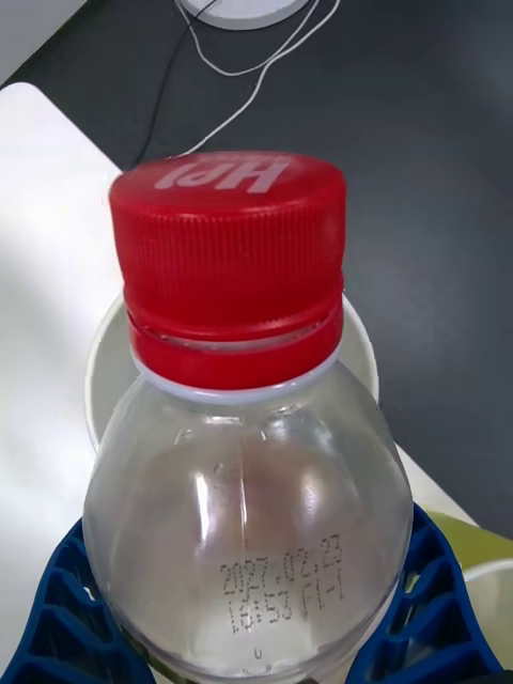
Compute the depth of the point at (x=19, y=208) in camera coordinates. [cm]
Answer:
58.8
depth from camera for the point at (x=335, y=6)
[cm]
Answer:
142.8
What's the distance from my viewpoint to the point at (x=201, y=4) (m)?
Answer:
1.420
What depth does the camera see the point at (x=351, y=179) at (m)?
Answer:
1.322
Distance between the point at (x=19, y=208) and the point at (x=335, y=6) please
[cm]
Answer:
142.4
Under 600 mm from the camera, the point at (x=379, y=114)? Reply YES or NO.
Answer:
NO
